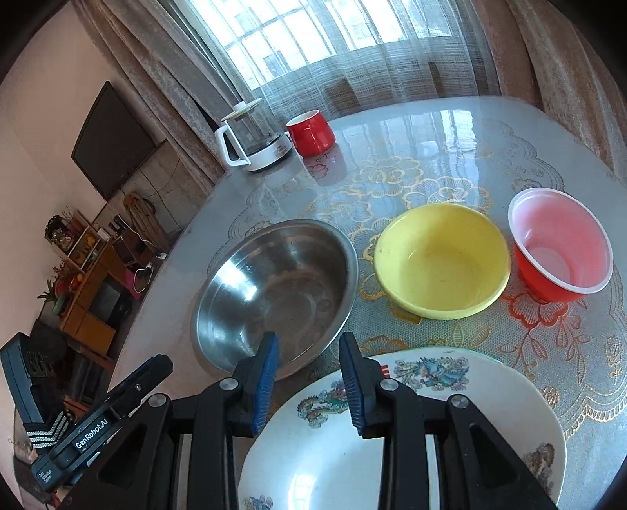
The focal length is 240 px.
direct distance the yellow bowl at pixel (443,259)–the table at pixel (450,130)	0.334 metres.
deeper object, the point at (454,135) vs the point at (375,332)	The point at (454,135).
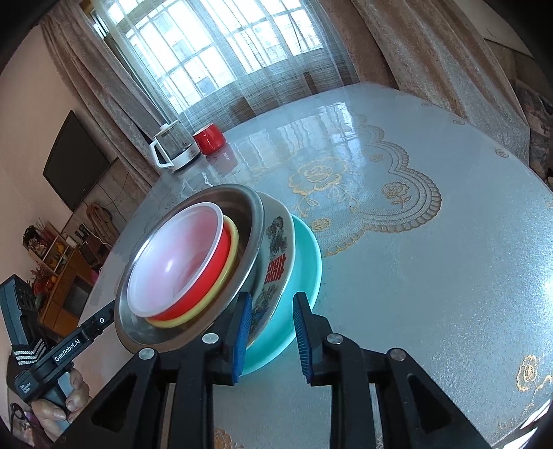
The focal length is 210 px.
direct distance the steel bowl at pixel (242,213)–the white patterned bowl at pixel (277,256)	0.050 metres.
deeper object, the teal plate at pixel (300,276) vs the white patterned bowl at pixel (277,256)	The teal plate.
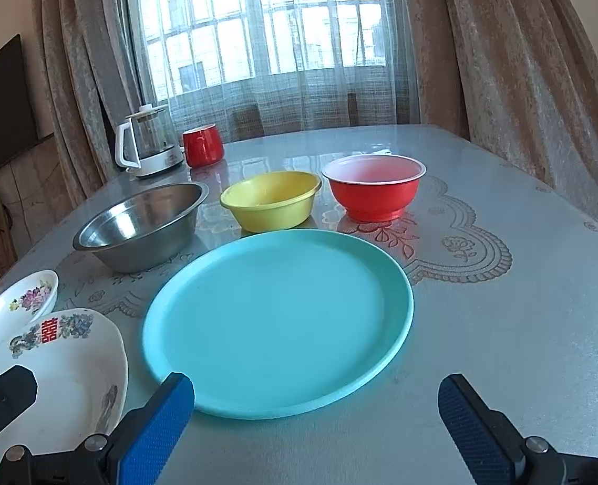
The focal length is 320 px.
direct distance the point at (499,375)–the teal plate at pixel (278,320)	0.157 metres.
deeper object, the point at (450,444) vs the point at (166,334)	The point at (166,334).
